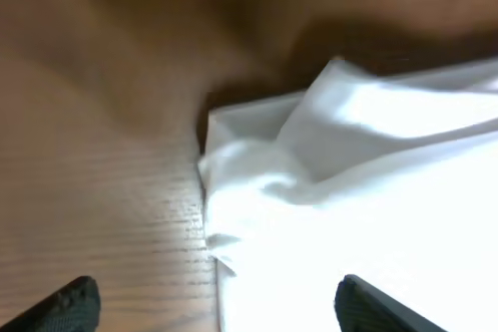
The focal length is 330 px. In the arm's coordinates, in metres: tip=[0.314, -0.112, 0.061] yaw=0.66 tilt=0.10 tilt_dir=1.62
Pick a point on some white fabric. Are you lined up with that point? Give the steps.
White fabric: at (369, 175)
Where the gripper would land: (208, 194)
Offset right in the picture ≈ 0.079 m
Offset up in the picture ≈ 0.009 m
Picture right, in the arm's axes = (cos(yaw), sin(yaw)) = (cos(0.66), sin(0.66)) = (0.790, 0.613)
Picture up, in the arm's axes = (-sin(yaw), cos(yaw)) = (-0.613, 0.790)
Move = offset right × picture right + offset up × picture up = 0.079 × (0.790, 0.613) + 0.009 × (-0.613, 0.790) = (0.057, 0.056) m
Target = tip + move = (0.314, -0.112) + (0.057, 0.056) = (0.371, -0.056) m
Length of the move = √(0.057² + 0.056²) = 0.080 m
Lined up (within 0.02 m)? 0.080 ≥ 0.02, so no
